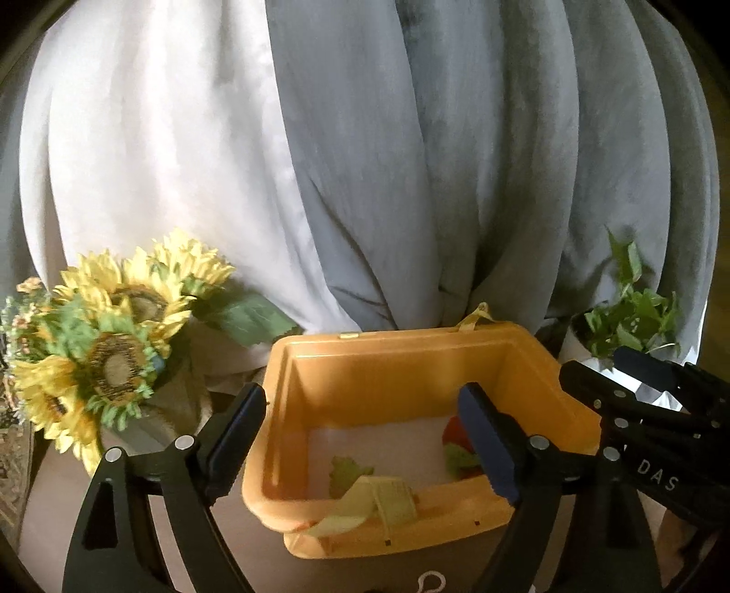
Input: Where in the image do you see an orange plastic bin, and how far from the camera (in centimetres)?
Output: 411,335, 29.8 centimetres
